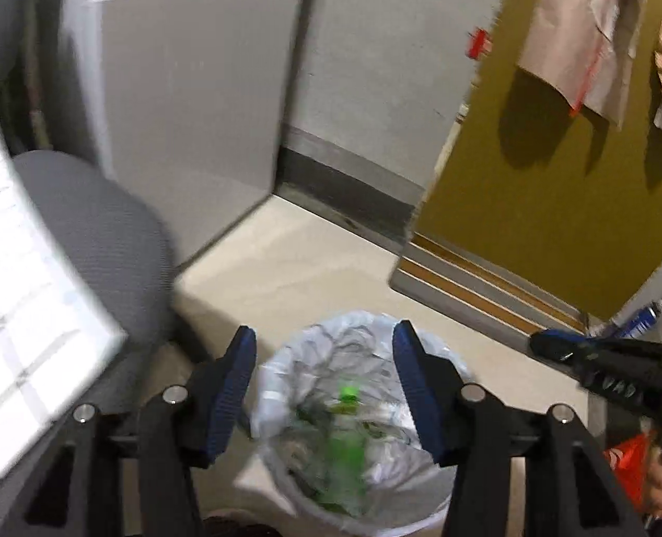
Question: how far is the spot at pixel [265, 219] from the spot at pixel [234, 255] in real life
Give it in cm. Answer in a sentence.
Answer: From the spot at pixel [234, 255] to the spot at pixel [265, 219] it is 19.3 cm.

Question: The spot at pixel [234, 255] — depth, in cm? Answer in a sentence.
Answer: The camera sees the spot at pixel [234, 255] at a depth of 82.9 cm.

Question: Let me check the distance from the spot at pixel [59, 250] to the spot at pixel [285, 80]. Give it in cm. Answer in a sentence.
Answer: Measured point to point, the spot at pixel [59, 250] and the spot at pixel [285, 80] are 67.4 cm apart.

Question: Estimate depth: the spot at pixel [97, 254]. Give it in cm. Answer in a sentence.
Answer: The camera is separated from the spot at pixel [97, 254] by 13.2 cm.

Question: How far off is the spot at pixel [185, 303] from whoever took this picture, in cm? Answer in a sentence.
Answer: The spot at pixel [185, 303] has a depth from the camera of 68.9 cm.

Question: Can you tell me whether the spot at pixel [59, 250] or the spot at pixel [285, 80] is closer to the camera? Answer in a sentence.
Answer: The spot at pixel [59, 250] and the spot at pixel [285, 80] differ in depth, and the closer of them is the spot at pixel [59, 250].

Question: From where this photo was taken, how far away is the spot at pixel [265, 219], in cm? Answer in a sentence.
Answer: The spot at pixel [265, 219] appears at a camera distance of 97.2 cm.

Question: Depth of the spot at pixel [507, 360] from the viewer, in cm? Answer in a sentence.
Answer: Along the camera's viewing axis, the spot at pixel [507, 360] is 69.2 cm out.

